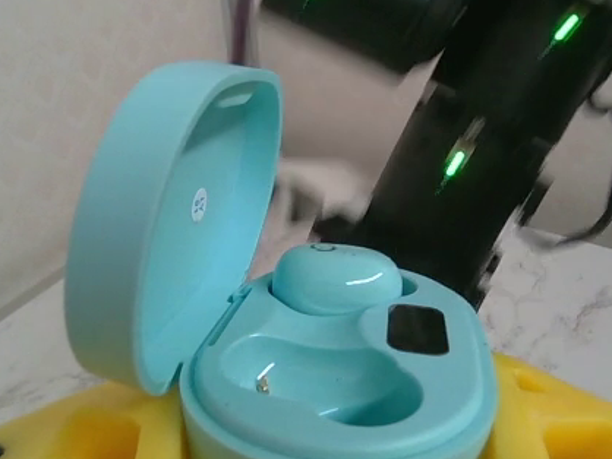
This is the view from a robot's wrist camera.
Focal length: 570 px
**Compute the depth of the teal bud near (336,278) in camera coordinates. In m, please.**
The teal bud near (336,278) sits about 0.091m away.

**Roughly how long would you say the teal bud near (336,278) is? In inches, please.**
Around 0.9in, longest side.

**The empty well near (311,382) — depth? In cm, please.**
That's 7.8cm.

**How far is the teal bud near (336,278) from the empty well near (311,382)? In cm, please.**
About 1.9cm apart.

